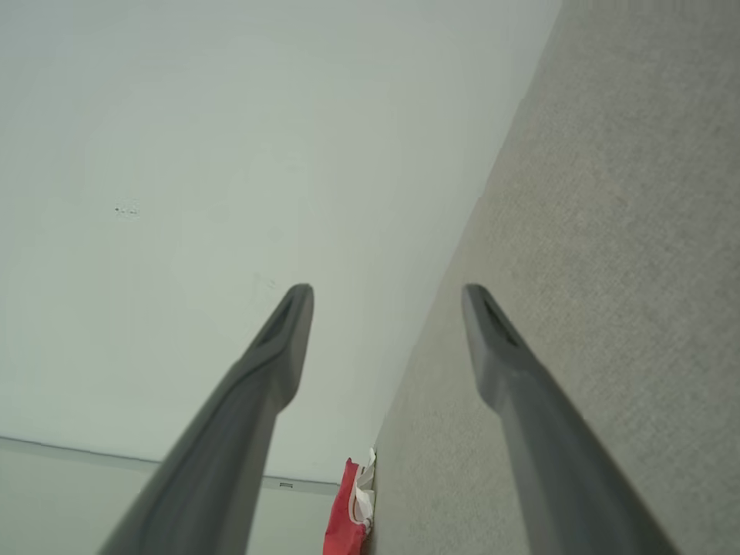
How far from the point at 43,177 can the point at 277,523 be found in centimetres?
99.8

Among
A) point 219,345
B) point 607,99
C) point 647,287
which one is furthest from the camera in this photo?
point 219,345

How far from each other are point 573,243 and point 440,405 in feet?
0.735

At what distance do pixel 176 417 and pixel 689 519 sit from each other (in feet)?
3.628

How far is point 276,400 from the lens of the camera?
0.085 meters

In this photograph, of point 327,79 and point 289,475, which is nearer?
point 327,79

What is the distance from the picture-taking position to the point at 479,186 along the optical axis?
0.605 m

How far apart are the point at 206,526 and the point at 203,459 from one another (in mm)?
11

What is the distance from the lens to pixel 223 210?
654 mm

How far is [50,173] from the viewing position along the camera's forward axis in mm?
624

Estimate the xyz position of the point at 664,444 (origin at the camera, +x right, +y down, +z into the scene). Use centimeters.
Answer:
(12.2, 7.0, 14.9)

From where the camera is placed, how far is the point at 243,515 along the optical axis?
2.67 inches

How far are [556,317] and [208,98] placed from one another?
555 mm

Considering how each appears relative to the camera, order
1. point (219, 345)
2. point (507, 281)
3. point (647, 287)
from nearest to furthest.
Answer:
point (647, 287), point (507, 281), point (219, 345)

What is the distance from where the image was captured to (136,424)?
1026 mm

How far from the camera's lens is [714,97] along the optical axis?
15.3 centimetres

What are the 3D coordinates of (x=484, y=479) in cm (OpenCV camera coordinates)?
(8.4, 14.7, 27.2)

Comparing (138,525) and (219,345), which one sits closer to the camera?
(138,525)

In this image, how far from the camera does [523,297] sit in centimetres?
27.2

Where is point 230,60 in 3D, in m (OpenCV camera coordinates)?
(-0.194, -0.301, 0.519)

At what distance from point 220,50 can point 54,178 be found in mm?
375

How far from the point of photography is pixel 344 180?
0.610 meters
